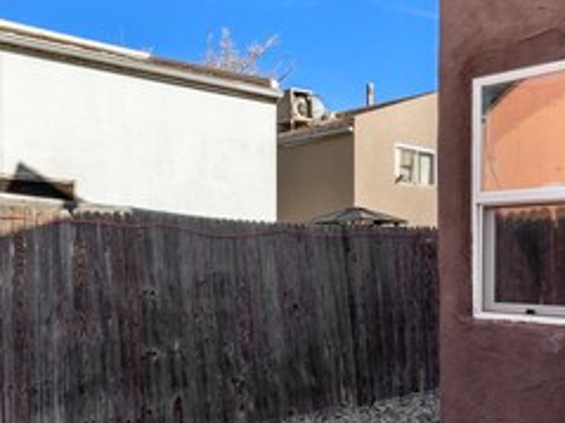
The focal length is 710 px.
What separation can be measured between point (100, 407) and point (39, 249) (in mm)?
1332

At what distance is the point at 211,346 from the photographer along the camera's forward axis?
6296 millimetres

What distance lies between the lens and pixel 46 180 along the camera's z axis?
37.2 feet

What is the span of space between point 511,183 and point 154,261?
362 centimetres

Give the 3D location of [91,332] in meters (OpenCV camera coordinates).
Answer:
(-1.50, 0.95, 5.47)

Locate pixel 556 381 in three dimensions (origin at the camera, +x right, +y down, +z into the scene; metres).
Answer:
(1.06, 0.66, 2.76)

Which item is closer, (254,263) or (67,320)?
(67,320)

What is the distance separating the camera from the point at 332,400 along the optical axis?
7264 millimetres

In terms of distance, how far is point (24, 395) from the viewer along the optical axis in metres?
5.04

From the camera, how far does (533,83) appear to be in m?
2.97

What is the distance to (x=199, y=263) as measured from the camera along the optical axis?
20.7ft

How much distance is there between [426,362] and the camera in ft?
27.5

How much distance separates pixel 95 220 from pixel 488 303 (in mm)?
3475

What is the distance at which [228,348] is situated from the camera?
253 inches

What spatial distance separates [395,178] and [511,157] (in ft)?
46.9

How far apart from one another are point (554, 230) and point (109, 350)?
12.4 feet

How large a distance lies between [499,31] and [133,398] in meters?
4.04

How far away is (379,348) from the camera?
7.89 m

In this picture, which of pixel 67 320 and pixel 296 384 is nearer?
pixel 67 320

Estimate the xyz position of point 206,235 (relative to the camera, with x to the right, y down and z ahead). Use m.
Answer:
(-0.69, 0.23, 6.40)
